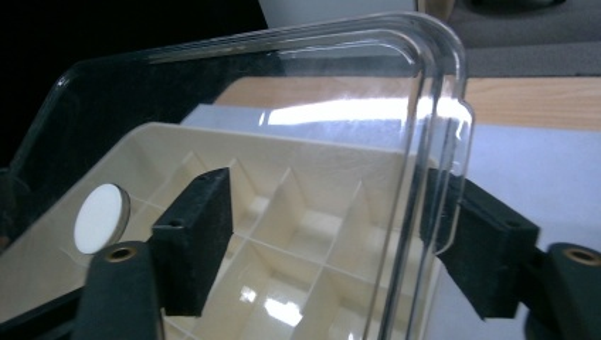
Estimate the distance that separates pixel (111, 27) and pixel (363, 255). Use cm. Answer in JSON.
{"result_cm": 121.8}
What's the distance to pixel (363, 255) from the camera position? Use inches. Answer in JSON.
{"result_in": 8.3}
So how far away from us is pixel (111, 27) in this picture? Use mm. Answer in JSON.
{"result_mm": 1050}
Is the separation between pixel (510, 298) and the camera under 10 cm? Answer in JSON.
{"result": true}
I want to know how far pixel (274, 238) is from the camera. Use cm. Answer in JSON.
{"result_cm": 22.6}
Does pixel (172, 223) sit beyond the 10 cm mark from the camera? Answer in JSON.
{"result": false}
